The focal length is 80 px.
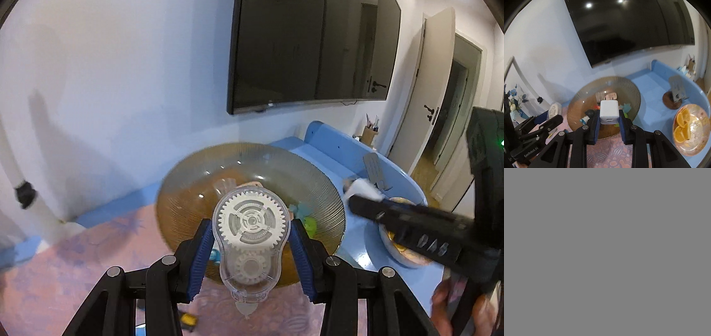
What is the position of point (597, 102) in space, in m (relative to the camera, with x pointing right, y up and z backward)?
(-0.046, -0.047, -0.345)

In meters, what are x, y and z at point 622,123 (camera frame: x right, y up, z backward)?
(0.016, -0.038, -0.088)

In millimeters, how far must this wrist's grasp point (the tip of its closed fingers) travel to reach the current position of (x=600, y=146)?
161

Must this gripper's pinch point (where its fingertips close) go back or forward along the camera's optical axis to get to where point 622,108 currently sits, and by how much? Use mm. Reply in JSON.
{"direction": "forward", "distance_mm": 136}

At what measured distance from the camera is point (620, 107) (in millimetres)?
271

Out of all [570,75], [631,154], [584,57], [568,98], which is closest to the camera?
[631,154]

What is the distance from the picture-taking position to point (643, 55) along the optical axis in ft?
1.343

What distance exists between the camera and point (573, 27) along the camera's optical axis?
241mm

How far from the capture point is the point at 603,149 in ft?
0.643

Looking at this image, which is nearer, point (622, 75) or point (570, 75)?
point (570, 75)

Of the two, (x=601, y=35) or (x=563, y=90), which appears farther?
(x=563, y=90)

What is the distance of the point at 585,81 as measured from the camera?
0.423 meters

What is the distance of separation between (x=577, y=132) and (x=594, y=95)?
289 millimetres

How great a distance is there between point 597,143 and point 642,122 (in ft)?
0.532

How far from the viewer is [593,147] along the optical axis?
0.210 metres

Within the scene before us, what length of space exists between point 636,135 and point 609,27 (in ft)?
0.975

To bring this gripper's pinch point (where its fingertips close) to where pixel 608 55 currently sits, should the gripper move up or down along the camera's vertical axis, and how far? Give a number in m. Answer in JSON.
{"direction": "up", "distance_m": 0.166}

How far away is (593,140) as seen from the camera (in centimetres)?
6.4

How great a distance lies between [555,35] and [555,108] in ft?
1.107

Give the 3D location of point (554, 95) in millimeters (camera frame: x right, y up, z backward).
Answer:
(-336, -27, -412)

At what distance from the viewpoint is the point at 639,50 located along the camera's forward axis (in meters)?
0.278

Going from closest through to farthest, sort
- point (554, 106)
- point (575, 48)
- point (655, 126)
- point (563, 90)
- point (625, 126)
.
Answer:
point (625, 126) → point (554, 106) → point (655, 126) → point (575, 48) → point (563, 90)

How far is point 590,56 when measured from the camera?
0.256m

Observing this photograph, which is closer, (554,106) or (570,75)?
(554,106)

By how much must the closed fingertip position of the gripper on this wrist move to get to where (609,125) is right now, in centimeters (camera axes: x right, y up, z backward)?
(0.3, -8.0, -12.3)

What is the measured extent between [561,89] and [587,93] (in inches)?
7.36

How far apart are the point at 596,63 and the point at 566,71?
0.621ft
